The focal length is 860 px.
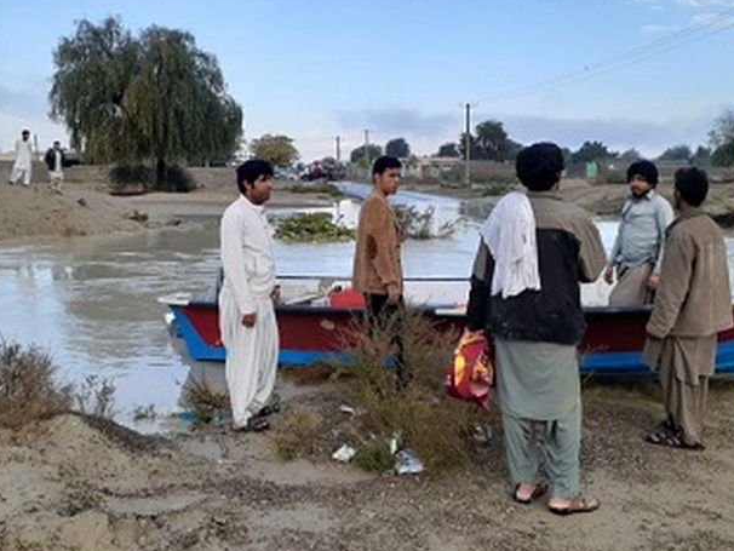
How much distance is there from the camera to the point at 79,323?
34.7 ft

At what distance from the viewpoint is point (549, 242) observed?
4.17 metres

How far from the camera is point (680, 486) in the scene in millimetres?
4788

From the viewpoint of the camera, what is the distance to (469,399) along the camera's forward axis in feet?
14.7

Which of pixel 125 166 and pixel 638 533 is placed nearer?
pixel 638 533

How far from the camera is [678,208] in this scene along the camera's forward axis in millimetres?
5449

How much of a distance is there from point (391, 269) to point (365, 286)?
25 centimetres

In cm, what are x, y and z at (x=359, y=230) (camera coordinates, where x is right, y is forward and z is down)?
(-6, 601, -31)

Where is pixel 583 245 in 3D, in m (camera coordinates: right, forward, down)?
(1.05, 4.23, -0.15)

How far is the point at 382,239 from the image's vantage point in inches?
227

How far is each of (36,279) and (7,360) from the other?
10109mm

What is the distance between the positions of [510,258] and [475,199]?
4932 cm

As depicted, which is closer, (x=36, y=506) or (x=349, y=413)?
(x=36, y=506)

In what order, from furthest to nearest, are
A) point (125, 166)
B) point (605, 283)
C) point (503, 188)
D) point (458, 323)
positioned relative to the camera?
point (503, 188)
point (125, 166)
point (605, 283)
point (458, 323)

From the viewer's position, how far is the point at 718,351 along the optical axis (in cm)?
685

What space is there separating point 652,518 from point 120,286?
36.6 feet

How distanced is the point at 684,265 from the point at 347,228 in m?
19.3

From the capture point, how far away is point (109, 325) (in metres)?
10.5

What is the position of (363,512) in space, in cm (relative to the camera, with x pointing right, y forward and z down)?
(-2, 428, 117)

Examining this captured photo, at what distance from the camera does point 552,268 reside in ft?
13.7

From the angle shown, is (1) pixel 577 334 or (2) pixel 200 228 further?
(2) pixel 200 228

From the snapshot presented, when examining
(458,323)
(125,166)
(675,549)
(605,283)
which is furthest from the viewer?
(125,166)

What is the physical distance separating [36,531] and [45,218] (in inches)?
861
